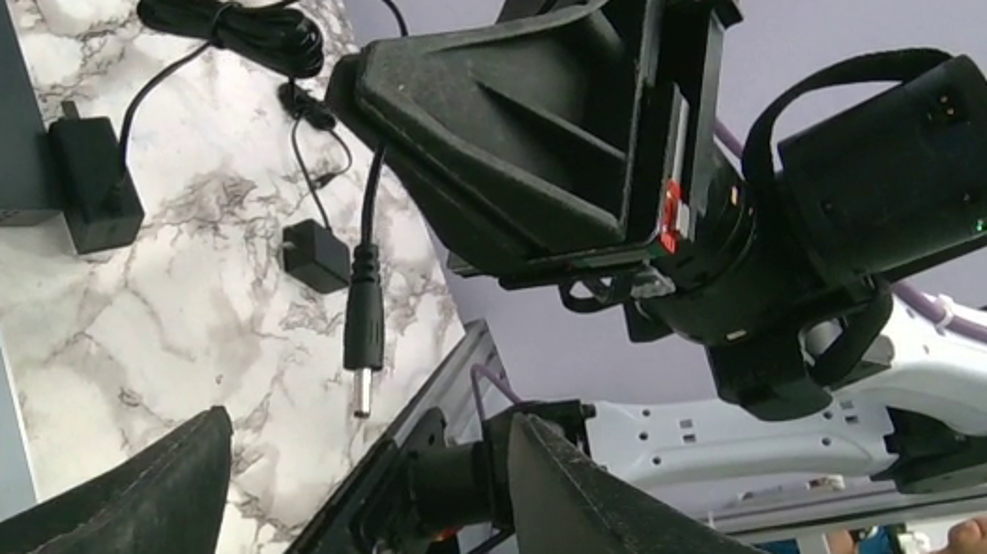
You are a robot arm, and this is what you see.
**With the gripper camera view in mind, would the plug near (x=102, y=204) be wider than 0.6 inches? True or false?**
true

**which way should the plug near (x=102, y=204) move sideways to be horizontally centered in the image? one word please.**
right

